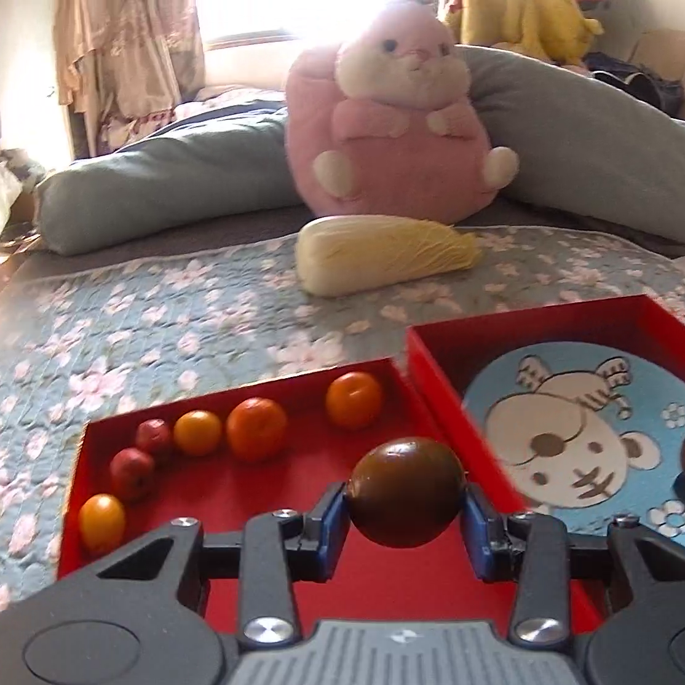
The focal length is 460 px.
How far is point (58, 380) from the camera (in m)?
0.35
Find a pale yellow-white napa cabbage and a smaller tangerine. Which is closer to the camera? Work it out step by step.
Pale yellow-white napa cabbage: at (387, 253), depth ≈ 45.5 cm
Smaller tangerine: at (353, 400), depth ≈ 30.8 cm
Depths: 30.8 < 45.5
Answer: smaller tangerine
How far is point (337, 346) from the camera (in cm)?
40.0
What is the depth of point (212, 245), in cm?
58.3
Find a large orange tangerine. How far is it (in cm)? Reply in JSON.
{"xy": [256, 429], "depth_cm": 28.2}
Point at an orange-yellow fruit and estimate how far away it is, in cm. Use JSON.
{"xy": [102, 523], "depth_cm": 22.1}
